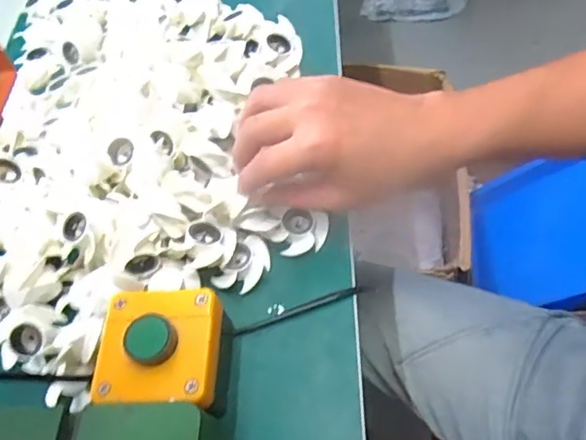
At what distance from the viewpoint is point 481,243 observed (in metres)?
0.814

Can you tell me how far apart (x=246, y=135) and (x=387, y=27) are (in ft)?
4.512

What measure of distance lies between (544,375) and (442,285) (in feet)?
0.474

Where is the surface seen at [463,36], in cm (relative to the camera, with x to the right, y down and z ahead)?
(50.2, -54.1, 159.6)

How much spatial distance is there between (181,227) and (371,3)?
4.435ft

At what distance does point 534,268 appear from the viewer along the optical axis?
0.800 m

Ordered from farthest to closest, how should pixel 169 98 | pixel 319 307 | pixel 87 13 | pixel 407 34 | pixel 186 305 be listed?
1. pixel 407 34
2. pixel 87 13
3. pixel 169 98
4. pixel 319 307
5. pixel 186 305

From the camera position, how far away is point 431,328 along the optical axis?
1.842 ft

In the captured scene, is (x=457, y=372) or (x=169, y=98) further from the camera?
(x=457, y=372)

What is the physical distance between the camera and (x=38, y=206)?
1.417ft

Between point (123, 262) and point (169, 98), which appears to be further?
point (169, 98)

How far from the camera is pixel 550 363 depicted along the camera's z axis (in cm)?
47.9

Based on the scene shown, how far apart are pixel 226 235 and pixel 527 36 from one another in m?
1.543

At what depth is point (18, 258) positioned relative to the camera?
41.7 centimetres

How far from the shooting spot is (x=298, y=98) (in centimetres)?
35.4

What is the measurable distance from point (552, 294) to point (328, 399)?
565 mm

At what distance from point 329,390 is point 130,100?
285 mm

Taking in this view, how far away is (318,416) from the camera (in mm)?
356

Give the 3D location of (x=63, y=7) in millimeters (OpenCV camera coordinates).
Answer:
(-237, -221, 583)

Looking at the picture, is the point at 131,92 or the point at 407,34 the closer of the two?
the point at 131,92

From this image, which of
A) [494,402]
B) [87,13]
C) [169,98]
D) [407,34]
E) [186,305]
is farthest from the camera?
[407,34]

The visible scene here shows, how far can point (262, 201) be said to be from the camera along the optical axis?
38.9 centimetres

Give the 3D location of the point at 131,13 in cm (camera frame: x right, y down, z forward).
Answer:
(-15.6, -19.8, 53.8)
